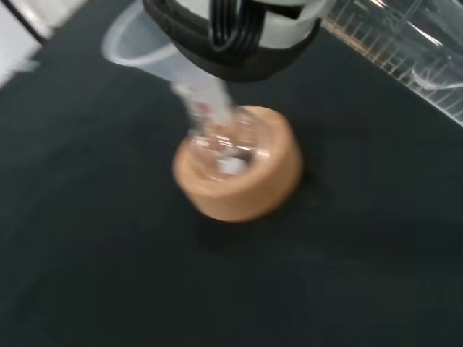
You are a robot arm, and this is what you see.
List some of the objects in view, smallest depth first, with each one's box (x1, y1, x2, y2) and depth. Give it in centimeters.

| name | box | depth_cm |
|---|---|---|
| clear plastic funnel | [102, 1, 212, 84] | 22.5 |
| round cork stand | [173, 106, 302, 222] | 27.0 |

